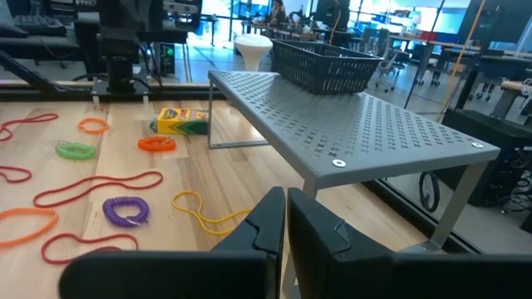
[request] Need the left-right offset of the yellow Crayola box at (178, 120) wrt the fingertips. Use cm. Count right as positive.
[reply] -17.5
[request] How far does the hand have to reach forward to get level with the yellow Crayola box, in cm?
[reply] 40.7
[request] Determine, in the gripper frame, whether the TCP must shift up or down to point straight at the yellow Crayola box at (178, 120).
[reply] down
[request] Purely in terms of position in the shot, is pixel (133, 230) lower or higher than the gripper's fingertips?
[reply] lower
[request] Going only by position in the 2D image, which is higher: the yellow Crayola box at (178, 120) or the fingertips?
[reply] the yellow Crayola box at (178, 120)
